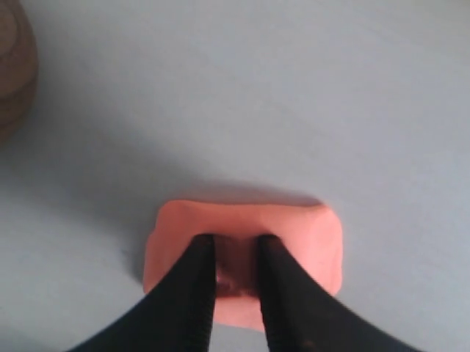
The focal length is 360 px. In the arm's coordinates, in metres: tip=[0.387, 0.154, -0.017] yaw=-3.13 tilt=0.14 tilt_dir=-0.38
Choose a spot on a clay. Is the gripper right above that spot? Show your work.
Clay: pixel (312, 231)
Going straight down, the gripper lands at: (238, 263)
Offset right in the image ≈ 0.023 m
Offset up in the image ≈ 0.014 m
Image right, in the arm's axes = (cos(yaw), sin(yaw)) = (cos(-3.13), sin(-3.13)) = (-1.000, -0.012)
Image up, in the arm's axes = (-sin(yaw), cos(yaw)) = (0.012, -1.000)
Move = offset right * image right + offset up * image up = 0.023 * (-1.000, -0.012) + 0.014 * (0.012, -1.000) = (-0.023, -0.014) m
New position = tip + move = (0.387, 0.154) + (-0.023, -0.014) = (0.364, 0.140) m
Distance to move = sqrt((-0.023)^2 + (-0.014)^2) = 0.027 m
Lined up (within 0.02 m)? 0.027 >= 0.02, so no
